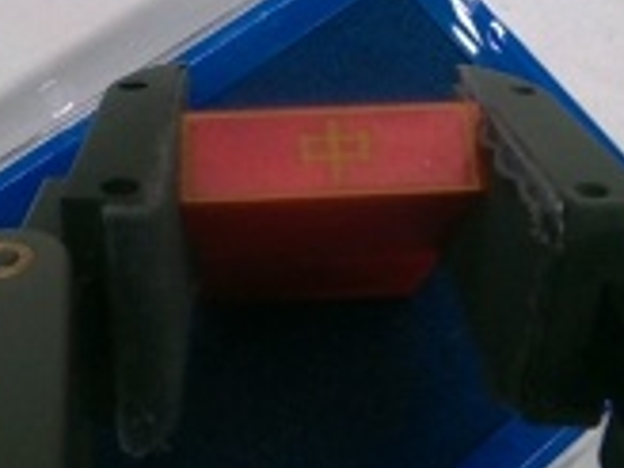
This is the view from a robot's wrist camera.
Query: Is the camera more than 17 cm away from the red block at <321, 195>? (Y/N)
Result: N
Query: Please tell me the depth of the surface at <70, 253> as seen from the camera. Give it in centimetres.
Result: approx. 7.9 cm
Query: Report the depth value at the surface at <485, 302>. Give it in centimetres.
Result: approx. 9.9 cm
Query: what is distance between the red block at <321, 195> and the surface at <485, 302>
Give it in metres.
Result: approx. 0.023 m
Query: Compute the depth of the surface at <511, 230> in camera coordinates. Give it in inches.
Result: approx. 3.6 in
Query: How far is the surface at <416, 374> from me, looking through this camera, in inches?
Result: approx. 4.8 in
